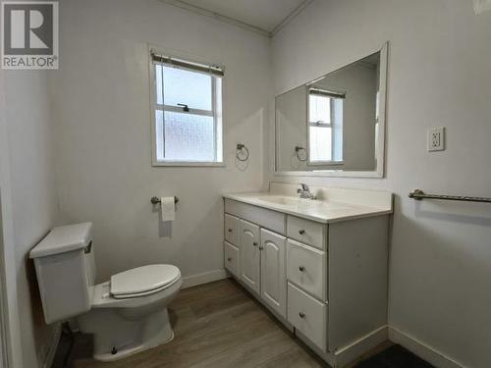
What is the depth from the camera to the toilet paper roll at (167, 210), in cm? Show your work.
Edge pixels: (167, 196), (168, 221)
True span across the line of sight ~ 20.7 cm
Apparent span = sqrt((168 - 167)**2 + (221 - 196)**2) = 25 px
Focal length ~ 230 px
Depth = focal length * true span / apparent span = 230 * 20.7 / 25 = 190.4 cm
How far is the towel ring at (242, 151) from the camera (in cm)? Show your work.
Edge pixels: (242, 143), (242, 161)
True span across the line of sight ~ 18.5 cm
Apparent span = 161 - 143 = 18 px
Depth = focal length * true span / apparent span = 230 * 18.5 / 18 = 236.4 cm
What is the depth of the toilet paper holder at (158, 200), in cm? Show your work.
Edge pixels: (150, 200), (179, 200)
True span across the line of sight ~ 24.2 cm
Apparent span = 179 - 150 = 29 px
Depth = focal length * true span / apparent span = 230 * 24.2 / 29 = 191.9 cm
